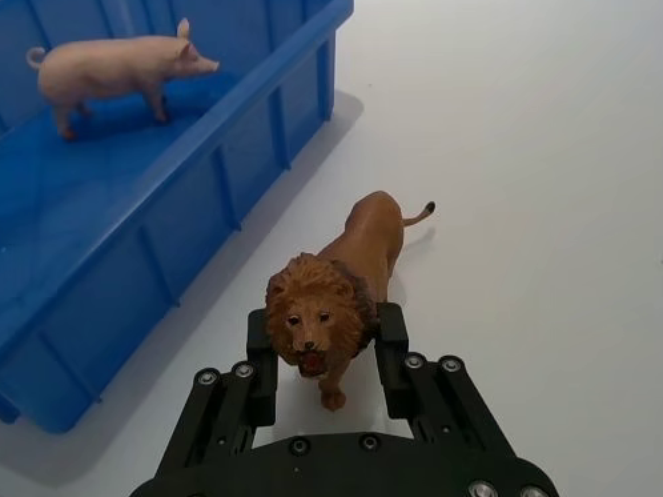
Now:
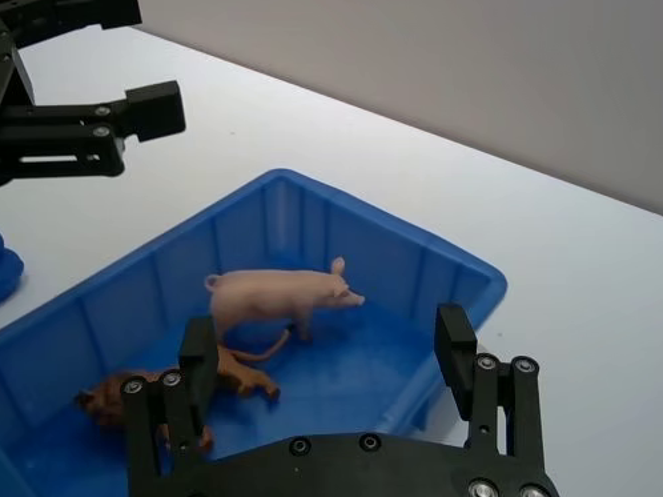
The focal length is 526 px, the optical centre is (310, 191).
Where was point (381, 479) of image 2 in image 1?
on the gripper
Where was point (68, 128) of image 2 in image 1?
moved
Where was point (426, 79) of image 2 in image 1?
out of view
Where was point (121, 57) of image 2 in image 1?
out of view
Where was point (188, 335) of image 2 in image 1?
on the gripper
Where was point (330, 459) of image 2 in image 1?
on the gripper
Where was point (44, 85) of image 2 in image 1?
out of view
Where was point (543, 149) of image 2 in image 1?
out of view
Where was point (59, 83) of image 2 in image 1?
out of view
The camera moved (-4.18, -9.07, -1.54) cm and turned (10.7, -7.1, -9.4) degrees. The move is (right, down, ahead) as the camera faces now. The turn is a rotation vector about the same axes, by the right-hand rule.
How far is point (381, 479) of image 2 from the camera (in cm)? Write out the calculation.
Same point in image 1: it moves with the camera, so can't triangulate
Estimated depth ≈ 10.3 cm
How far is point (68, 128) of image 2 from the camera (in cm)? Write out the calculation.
Same point in image 1: it moved, so can't triangulate
Estimated depth ≈ 17.0 cm
